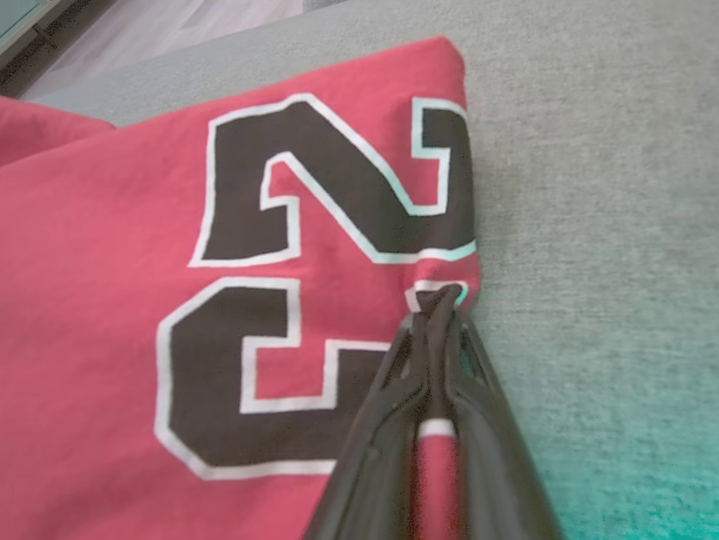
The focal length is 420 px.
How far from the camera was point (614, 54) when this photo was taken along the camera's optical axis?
0.13 metres

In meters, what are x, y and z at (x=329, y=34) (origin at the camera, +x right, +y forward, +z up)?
(-0.015, 0.232, 0.124)

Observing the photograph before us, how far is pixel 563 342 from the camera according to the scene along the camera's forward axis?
88mm

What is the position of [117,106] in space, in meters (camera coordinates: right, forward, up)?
(-0.144, 0.284, 0.098)

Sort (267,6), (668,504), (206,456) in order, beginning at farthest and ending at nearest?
1. (267,6)
2. (206,456)
3. (668,504)

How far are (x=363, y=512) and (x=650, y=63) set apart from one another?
0.15 m

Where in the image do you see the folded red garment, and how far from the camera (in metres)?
(34, 308), 0.114 metres

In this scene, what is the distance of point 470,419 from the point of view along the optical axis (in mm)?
68

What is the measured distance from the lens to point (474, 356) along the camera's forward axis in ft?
0.27

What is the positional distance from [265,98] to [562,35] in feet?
0.37

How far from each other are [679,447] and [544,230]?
0.190ft

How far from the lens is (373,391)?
8.0cm

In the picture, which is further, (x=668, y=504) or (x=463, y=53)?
(x=463, y=53)

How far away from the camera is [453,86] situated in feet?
0.35

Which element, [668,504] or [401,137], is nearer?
[668,504]

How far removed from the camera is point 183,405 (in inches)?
3.66

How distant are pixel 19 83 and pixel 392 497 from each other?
258.0cm

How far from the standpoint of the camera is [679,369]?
0.07 m
